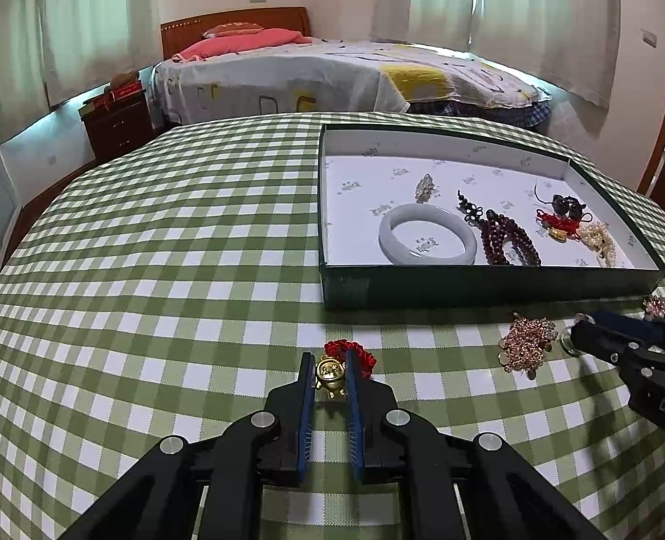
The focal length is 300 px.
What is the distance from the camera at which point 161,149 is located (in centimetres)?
36.2

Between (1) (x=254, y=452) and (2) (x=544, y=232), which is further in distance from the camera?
(2) (x=544, y=232)

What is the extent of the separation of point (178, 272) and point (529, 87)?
5.628ft

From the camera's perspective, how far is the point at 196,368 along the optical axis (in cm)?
13.7

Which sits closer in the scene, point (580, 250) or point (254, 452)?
point (254, 452)

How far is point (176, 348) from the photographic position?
5.68 inches

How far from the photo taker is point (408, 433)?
0.066 m

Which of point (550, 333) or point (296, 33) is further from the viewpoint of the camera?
point (296, 33)

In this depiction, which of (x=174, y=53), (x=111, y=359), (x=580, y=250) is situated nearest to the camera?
(x=111, y=359)

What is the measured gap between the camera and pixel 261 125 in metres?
0.382

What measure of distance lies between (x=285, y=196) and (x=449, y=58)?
4.958 feet

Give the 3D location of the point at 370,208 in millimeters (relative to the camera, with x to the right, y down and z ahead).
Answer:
(30, -49, 231)

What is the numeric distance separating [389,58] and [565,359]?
822 millimetres

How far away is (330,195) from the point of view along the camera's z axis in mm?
244

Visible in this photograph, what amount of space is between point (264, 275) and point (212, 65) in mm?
1222

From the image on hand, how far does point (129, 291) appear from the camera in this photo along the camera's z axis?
172 mm

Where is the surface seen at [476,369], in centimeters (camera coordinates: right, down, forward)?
(7.5, 5.1, 13.7)

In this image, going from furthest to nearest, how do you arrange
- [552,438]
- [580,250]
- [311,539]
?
1. [580,250]
2. [552,438]
3. [311,539]

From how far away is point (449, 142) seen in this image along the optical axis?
293 mm

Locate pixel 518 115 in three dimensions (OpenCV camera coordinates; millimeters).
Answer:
(811, -691, 997)

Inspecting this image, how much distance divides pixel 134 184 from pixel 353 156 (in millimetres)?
257

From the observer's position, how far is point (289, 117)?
1.331 feet

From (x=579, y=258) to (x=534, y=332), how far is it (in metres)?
0.122
